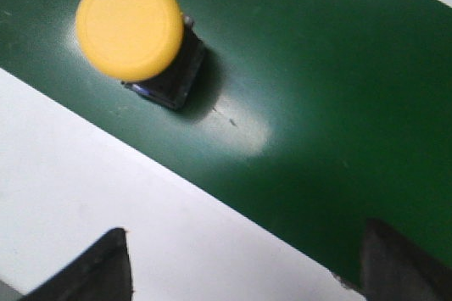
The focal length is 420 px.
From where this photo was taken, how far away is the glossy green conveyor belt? Depth: 22 cm.
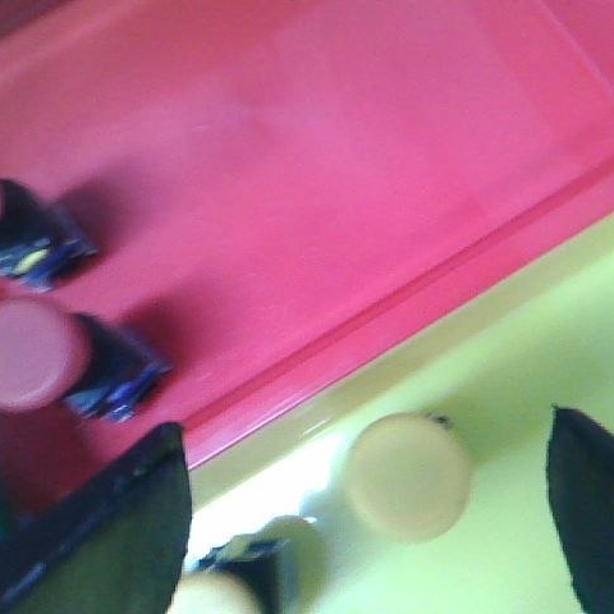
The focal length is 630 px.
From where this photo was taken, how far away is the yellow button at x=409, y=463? Depth: 19 cm.
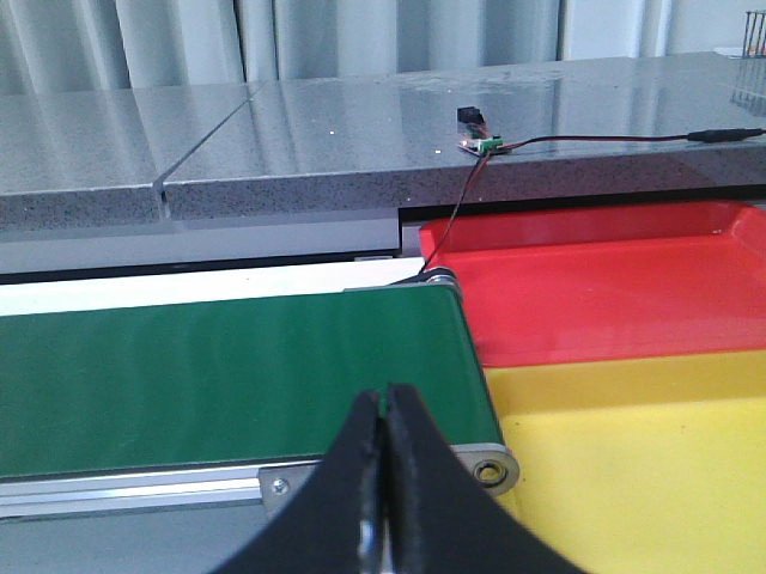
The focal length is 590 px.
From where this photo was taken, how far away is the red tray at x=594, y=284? Depth: 52 cm.
